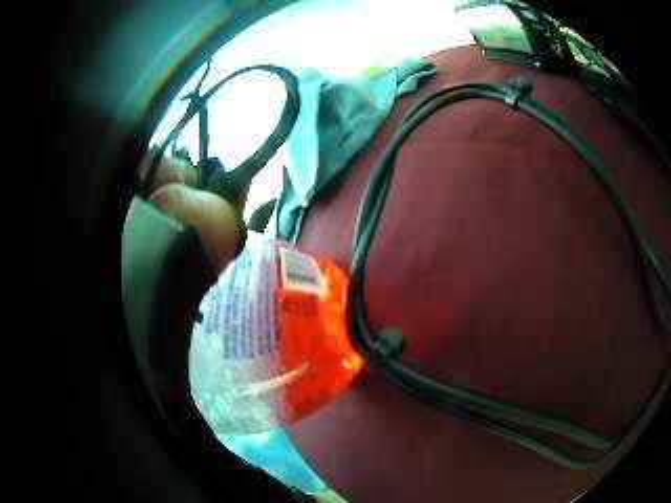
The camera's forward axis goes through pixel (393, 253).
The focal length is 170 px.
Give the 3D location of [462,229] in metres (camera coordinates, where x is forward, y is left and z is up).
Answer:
(0.076, -0.032, 0.011)

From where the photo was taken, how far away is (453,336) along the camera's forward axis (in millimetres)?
64

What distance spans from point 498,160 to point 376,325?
0.113 meters

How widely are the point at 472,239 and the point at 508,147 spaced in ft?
0.190

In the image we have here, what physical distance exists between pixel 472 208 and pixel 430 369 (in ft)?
0.254

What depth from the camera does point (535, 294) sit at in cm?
4.8

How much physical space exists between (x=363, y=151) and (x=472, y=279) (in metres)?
0.168

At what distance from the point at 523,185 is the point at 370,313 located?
0.349 ft

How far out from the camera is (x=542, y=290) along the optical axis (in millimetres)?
47

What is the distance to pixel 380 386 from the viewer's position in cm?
7.3

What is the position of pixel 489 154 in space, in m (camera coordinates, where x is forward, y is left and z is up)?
(0.074, -0.052, 0.054)

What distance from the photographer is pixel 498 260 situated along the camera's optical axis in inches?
2.42

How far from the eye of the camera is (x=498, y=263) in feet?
0.201

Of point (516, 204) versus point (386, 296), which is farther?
point (386, 296)

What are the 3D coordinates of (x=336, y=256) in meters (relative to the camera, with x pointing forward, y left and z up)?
(0.133, 0.045, -0.003)

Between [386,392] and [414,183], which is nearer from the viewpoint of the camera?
[386,392]

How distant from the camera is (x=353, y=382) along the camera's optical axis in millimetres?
86

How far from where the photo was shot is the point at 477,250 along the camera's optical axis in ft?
0.225

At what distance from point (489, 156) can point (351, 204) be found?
112mm

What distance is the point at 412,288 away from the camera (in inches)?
3.32

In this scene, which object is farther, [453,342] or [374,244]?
[374,244]
